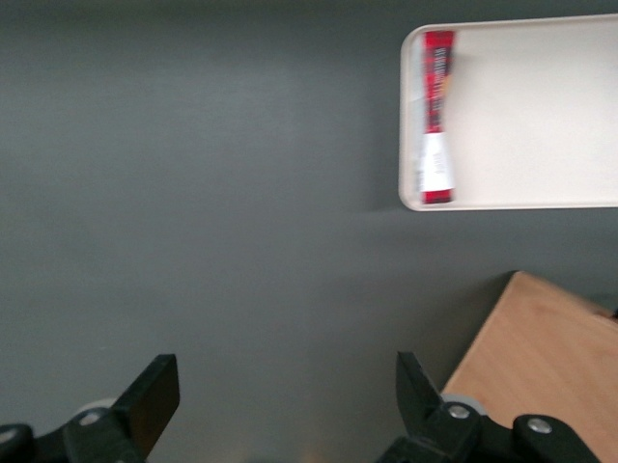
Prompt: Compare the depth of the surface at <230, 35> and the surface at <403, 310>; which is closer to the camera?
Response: The surface at <230, 35>.

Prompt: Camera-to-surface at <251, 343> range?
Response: 670 mm.

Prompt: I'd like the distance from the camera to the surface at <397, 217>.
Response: 598 mm.

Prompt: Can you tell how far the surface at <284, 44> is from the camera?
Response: 549 mm.

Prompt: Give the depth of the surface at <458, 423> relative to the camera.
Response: 98 mm.

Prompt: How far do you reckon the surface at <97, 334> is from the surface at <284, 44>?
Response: 599 mm.

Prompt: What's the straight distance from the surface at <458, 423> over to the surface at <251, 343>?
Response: 607 mm.

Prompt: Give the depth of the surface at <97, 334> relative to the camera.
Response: 686 mm.

